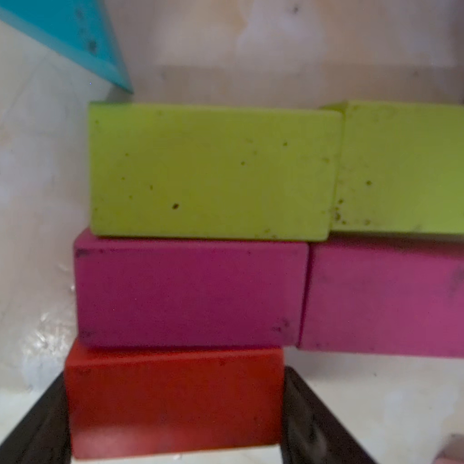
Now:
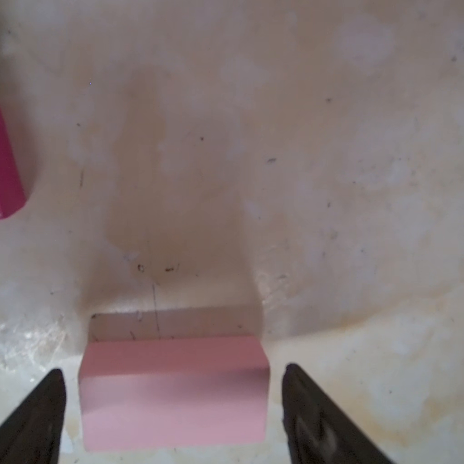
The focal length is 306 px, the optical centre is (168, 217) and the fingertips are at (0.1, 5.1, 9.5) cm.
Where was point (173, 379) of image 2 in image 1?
out of view
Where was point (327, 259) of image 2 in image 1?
out of view
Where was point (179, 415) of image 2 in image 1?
out of view
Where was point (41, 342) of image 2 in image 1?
[397, 443]
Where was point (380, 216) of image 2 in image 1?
out of view
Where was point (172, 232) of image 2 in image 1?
out of view
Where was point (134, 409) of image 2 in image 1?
out of view
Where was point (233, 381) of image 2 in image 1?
out of view
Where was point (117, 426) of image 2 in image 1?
out of view
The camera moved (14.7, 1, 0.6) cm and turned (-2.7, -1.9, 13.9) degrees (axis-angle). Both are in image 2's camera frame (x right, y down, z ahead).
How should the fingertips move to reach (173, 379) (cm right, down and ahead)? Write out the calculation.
Same point in image 1: out of view, so can't triangulate
Depth ~ 9.3 cm
Right of the camera ~ 0.1 cm
Down from the camera ~ 4.6 cm
Offset = (right, down, depth) - fingertips = (0.1, 4.6, 9.3) - (0.1, 5.1, 9.5) = (0.0, -0.5, -0.2) cm
Between the fingers? yes
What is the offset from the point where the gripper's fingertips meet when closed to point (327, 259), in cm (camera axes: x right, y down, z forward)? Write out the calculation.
Same point in image 1: out of view, so can't triangulate
Depth ~ 10.4 cm
Right of the camera = (x - centre x) * depth / focal length = (327 - 168) * 10.4 / 306 = 5.4 cm
Down from the camera = (y - centre y) * depth / focal length = (259 - 217) * 10.4 / 306 = 1.4 cm
Offset = (right, down, depth) - fingertips = (5.4, 1.4, 10.4) - (0.1, 5.1, 9.5) = (5.3, -3.7, 0.9) cm
Between the fingers? no
